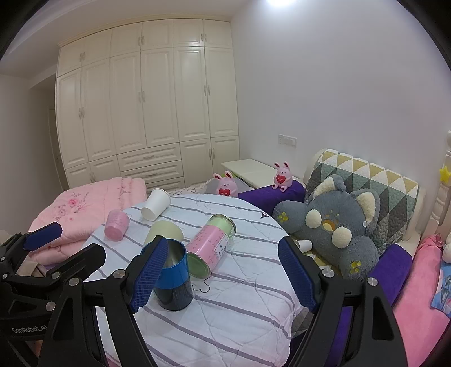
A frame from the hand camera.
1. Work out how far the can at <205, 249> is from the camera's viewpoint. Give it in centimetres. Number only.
29.0
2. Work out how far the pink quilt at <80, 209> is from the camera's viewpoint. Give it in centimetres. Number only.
88.1
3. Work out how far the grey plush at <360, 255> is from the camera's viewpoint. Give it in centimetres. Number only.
46.5
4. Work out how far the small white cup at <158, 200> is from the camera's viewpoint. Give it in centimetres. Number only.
49.3
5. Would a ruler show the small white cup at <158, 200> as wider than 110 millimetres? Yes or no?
no
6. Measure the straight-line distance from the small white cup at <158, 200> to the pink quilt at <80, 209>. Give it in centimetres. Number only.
86.2
